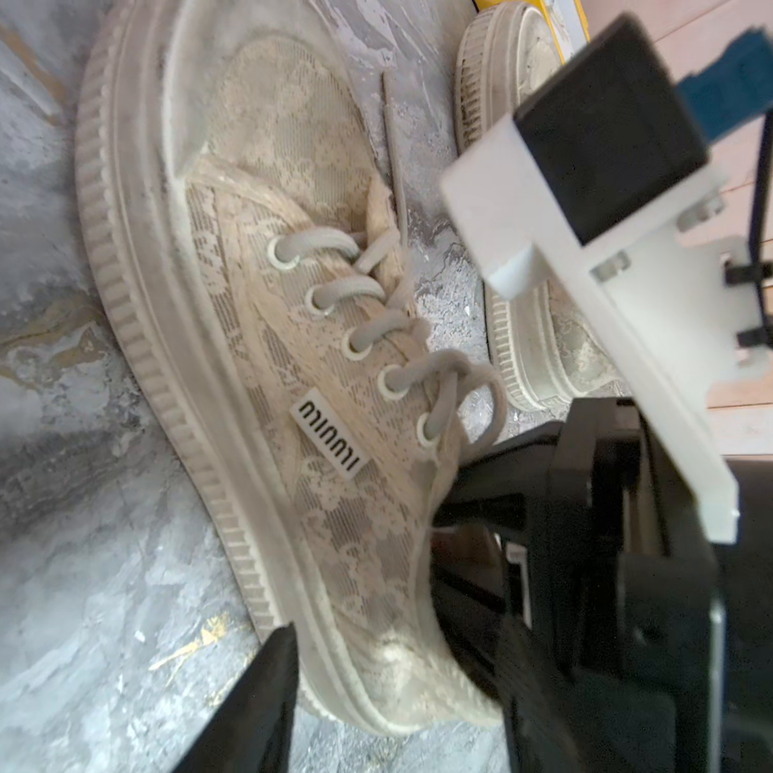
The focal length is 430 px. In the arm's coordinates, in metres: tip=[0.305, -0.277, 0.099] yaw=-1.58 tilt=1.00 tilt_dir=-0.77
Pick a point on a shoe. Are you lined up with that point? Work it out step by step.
Shoe: at (236, 216)
Where the gripper would land, going straight down: (267, 597)
Gap right in the image: about -0.025 m
Gap up in the image: about 0.102 m
Image right, in the arm's axes = (cos(yaw), sin(yaw)) = (cos(-1.58), sin(-1.58)) = (-0.009, -1.000)
Image up, in the arm's axes = (-sin(yaw), cos(yaw)) = (1.000, -0.009)
Move = gap right * image right + gap up * image up = -0.025 * (-0.009, -1.000) + 0.102 * (1.000, -0.009) = (0.102, 0.024) m
New position = tip + move = (0.305, -0.277) + (0.102, 0.024) = (0.407, -0.253) m
Length of the move = sqrt(0.102^2 + 0.024^2) = 0.105 m
Lined up (within 0.02 m)? 0.105 >= 0.02, so no
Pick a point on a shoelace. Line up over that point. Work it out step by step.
Shoelace: at (446, 366)
Where the gripper would land, going straight down: (267, 597)
Gap right in the image: about 0.026 m
Gap up in the image: about 0.064 m
Image right, in the arm's axes = (cos(yaw), sin(yaw)) = (cos(-1.58), sin(-1.58)) = (-0.009, -1.000)
Image up, in the arm's axes = (-sin(yaw), cos(yaw)) = (1.000, -0.009)
Move = gap right * image right + gap up * image up = 0.026 * (-0.009, -1.000) + 0.064 * (1.000, -0.009) = (0.064, -0.027) m
New position = tip + move = (0.305, -0.277) + (0.064, -0.027) = (0.369, -0.304) m
Length of the move = sqrt(0.064^2 + (-0.027)^2) = 0.069 m
Lined up before the move (within 0.02 m)? 0.069 >= 0.02, so no
